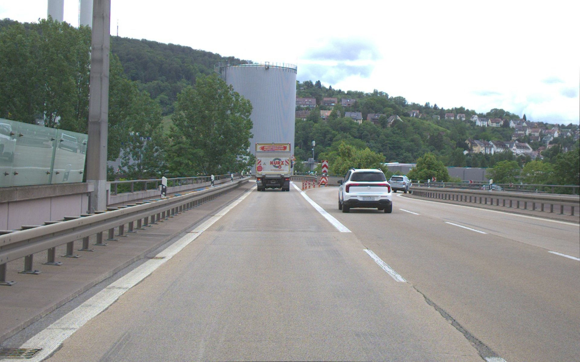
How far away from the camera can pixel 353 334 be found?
9.59 meters

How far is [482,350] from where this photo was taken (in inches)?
339

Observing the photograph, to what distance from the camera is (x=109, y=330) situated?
9.54 metres

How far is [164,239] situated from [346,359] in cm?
1343

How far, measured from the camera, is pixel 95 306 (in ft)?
36.8

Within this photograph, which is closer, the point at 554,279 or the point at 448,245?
the point at 554,279

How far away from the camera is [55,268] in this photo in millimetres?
14536

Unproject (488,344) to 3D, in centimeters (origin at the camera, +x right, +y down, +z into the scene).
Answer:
(175, 145, 905)

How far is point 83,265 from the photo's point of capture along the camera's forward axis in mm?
15015

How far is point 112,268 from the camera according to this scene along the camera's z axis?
48.6 feet

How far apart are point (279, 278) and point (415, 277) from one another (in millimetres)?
1979

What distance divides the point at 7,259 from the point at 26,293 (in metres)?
1.19

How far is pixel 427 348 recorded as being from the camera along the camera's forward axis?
28.9 ft

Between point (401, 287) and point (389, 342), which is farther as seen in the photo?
point (401, 287)

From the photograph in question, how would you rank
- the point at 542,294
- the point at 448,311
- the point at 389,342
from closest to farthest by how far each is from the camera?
the point at 389,342 → the point at 448,311 → the point at 542,294

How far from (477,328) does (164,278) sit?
565cm

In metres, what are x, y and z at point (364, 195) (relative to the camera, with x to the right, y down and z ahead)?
(2.78, 0.67, 37.60)

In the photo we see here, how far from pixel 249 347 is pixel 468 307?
11.9ft

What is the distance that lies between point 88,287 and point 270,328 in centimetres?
345

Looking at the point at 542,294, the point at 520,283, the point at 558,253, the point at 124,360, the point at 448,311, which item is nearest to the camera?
the point at 124,360

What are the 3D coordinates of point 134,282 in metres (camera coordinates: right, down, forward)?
(-2.02, 1.38, 13.66)

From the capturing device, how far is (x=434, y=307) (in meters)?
11.6

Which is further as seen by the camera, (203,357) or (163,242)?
(163,242)
